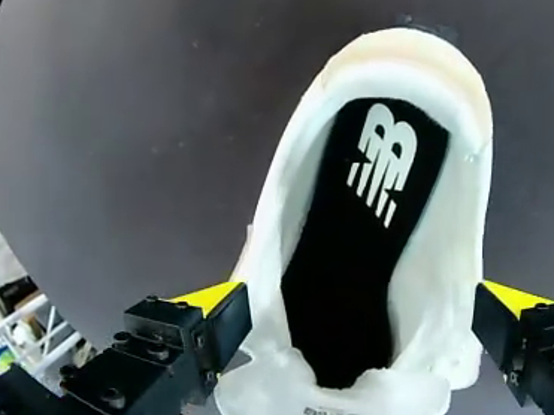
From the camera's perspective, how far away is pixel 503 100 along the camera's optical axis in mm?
146

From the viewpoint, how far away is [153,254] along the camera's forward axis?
0.928ft

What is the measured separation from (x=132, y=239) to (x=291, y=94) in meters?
0.209

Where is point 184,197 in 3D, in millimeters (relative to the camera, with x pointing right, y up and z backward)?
(-76, 6, -248)

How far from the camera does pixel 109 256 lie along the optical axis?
31.3 cm

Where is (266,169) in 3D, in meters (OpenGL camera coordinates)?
(-0.007, 0.026, -0.215)

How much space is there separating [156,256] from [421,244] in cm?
23.4

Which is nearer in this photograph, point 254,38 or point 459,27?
point 459,27

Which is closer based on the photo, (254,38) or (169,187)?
(254,38)

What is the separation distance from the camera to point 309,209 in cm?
17.1

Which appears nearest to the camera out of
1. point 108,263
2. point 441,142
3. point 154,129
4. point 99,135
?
point 441,142

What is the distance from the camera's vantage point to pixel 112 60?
0.240 meters

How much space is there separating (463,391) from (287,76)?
0.311 m

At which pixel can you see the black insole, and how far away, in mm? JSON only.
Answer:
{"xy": [350, 229], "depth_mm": 166}

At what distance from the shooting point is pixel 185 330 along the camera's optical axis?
78 millimetres

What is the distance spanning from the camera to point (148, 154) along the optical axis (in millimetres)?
250

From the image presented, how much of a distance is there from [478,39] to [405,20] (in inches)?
1.89

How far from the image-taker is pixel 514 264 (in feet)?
0.573
